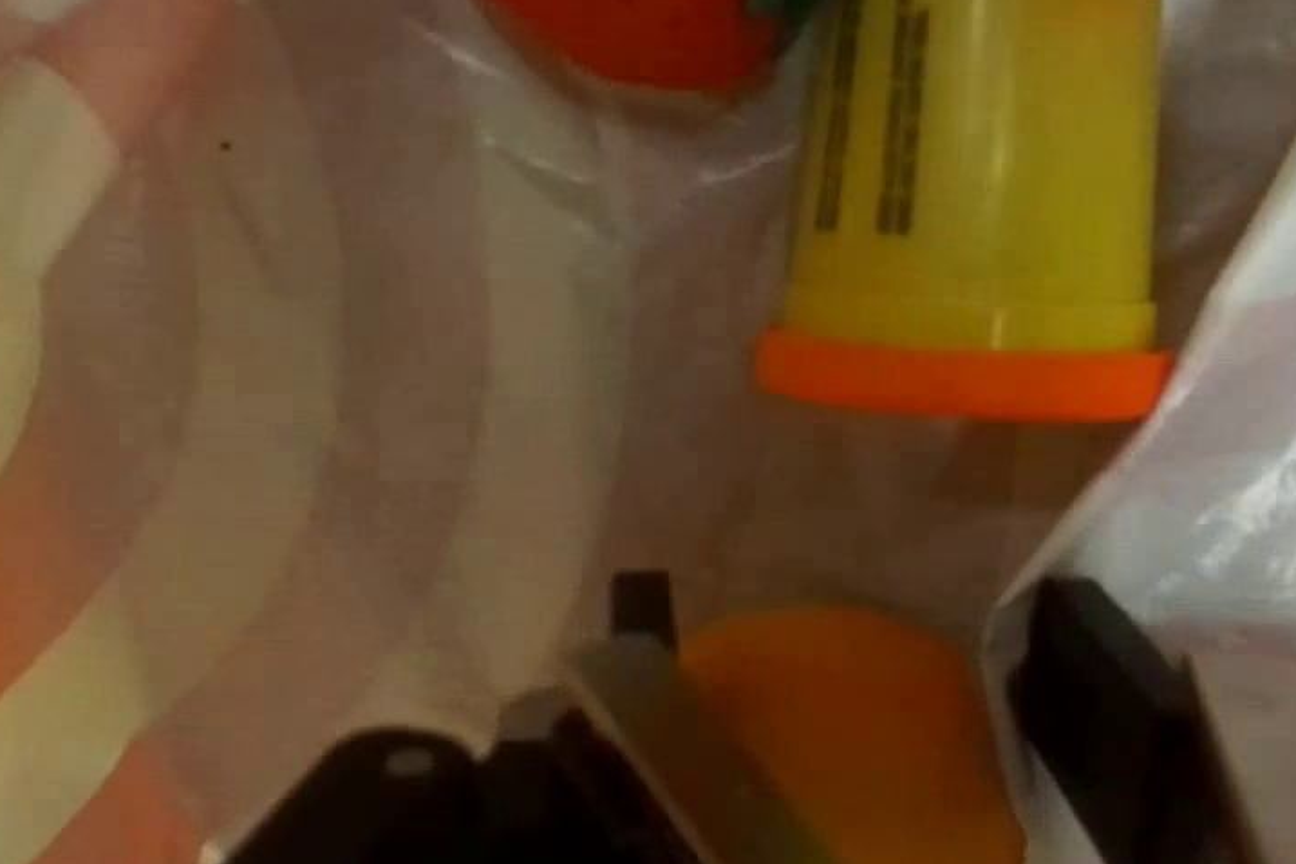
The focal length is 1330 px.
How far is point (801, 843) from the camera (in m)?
0.10
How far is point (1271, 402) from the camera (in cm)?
16.1
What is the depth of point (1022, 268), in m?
0.14
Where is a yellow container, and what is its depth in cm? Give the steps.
Location: (967, 279)
Edges: (805, 159), (1154, 159)
Span in the image = 1154 − 805 = 349 px
Actual span ≈ 3.9 cm
Depth = focal length × actual span / span in the image = 1330 × 3.9 / 349 = 14.9 cm
